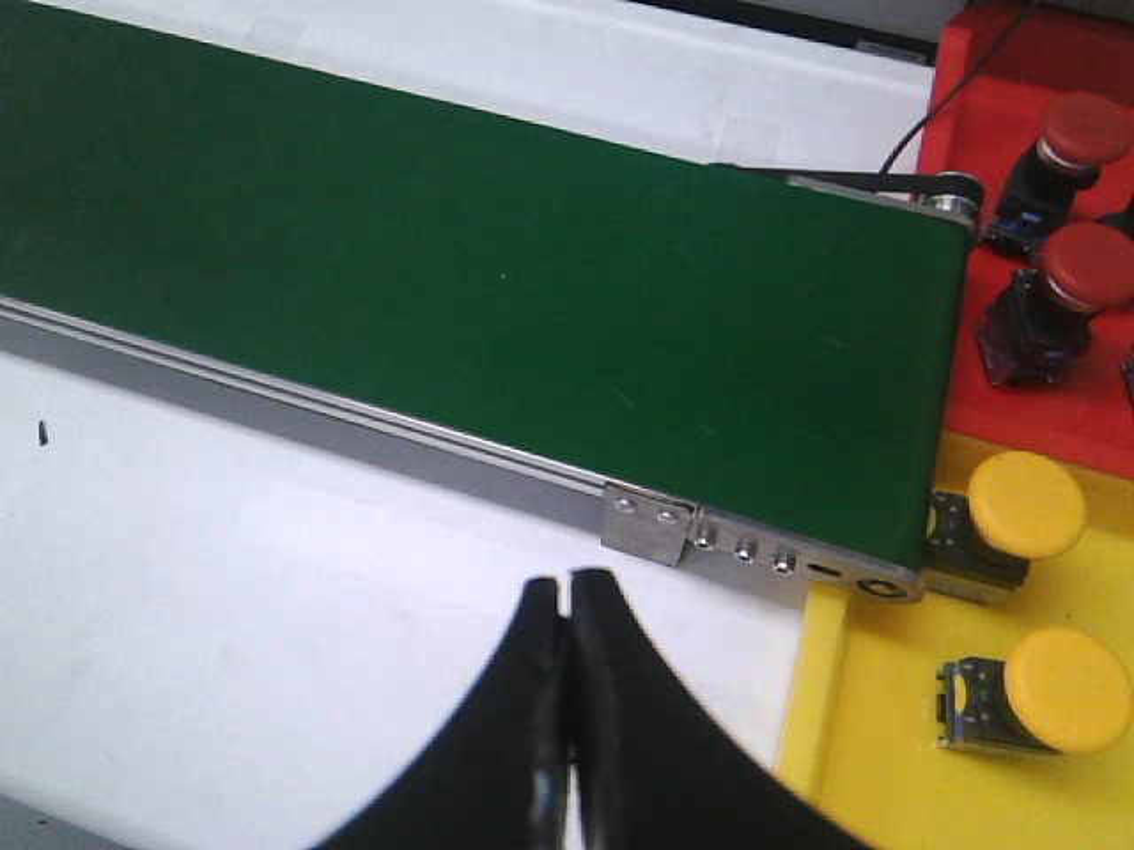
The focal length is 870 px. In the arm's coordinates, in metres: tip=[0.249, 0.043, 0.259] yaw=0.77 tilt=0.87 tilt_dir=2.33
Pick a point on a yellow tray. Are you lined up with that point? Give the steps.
Yellow tray: pixel (860, 753)
Where the gripper would land if lowered vertically: (583, 787)
Offset right in the picture ≈ 0.105 m
Offset up in the picture ≈ 0.016 m
Picture right, in the arm's axes = (cos(yaw), sin(yaw)) = (cos(0.77), sin(0.77)) = (0.718, 0.696)
Picture up, in the arm's axes = (-sin(yaw), cos(yaw)) = (-0.696, 0.718)
Move = offset right × picture right + offset up × picture up = 0.105 × (0.718, 0.696) + 0.016 × (-0.696, 0.718) = (0.064, 0.085) m
Target = tip + move = (0.249, 0.043) + (0.064, 0.085) = (0.313, 0.128) m
Distance to move = √(0.064² + 0.085²) = 0.106 m
Lined up (within 0.02 m)? 0.106 ≥ 0.02, so no
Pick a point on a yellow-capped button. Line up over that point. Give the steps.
Yellow-capped button: pixel (1069, 689)
Where the gripper would land if lowered vertically: (583, 787)
Offset right in the picture ≈ 0.150 m
Offset up in the picture ≈ 0.024 m
Picture right, in the arm's axes = (cos(yaw), sin(yaw)) = (cos(0.77), sin(0.77)) = (0.718, 0.696)
Picture up, in the arm's axes = (-sin(yaw), cos(yaw)) = (-0.696, 0.718)
Move = offset right × picture right + offset up × picture up = 0.150 × (0.718, 0.696) + 0.024 × (-0.696, 0.718) = (0.091, 0.122) m
Target = tip + move = (0.249, 0.043) + (0.091, 0.122) = (0.340, 0.165) m
Distance to move = √(0.091² + 0.122²) = 0.152 m
Lined up to begin with (within 0.02 m)? 0.152 ≥ 0.02, so no
